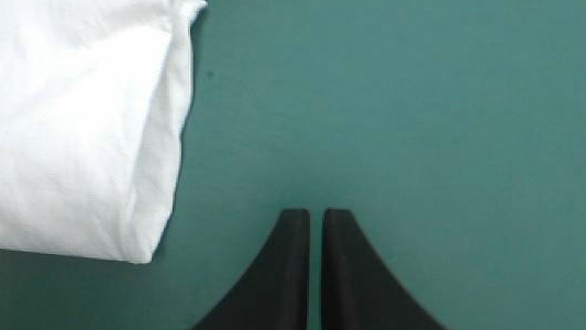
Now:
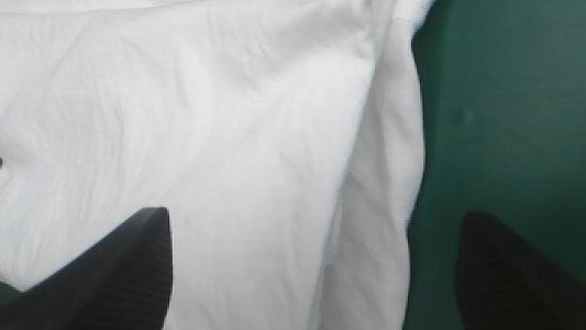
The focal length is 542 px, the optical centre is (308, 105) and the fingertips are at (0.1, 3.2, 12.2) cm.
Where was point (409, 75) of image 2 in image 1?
[186, 47]
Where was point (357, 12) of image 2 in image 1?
[165, 5]
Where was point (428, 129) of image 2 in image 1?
[193, 80]
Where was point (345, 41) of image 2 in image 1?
[155, 22]
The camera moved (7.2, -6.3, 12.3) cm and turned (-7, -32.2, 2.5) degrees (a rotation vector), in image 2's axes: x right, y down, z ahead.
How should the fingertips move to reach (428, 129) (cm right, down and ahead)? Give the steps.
Same point in image 1: (193, 80)
Lens distortion: small
With the camera's turn undone = (193, 80) rotated by (7, 32.2, -2.5) degrees = (506, 7)
Shift in y = 7 − 129 = -122 px
Pixels from centre = 7 − 105 = -98 px
Depth = (focal length × move down − pixels from centre × move ahead) / shift = (542 × (-6.3) − (-98) × 12.3) / (-122) = (-3414.6 − (-1205.4)) / (-122) = -2209.2 / (-122) = 18.1 cm
Right of the camera = (x − centre x) × depth / focal length = (428 − 308) × 18.1 / 542 = 4.0 cm
Down from the camera = (y − centre y) × depth / focal length = (129 − 105) × 18.1 / 542 = 0.8 cm
Offset = (right, down, depth) − fingertips = (4.0, 0.8, 18.1) − (0.1, 3.2, 12.2) = (3.9, -2.4, 5.9) cm
Between the fingers? no
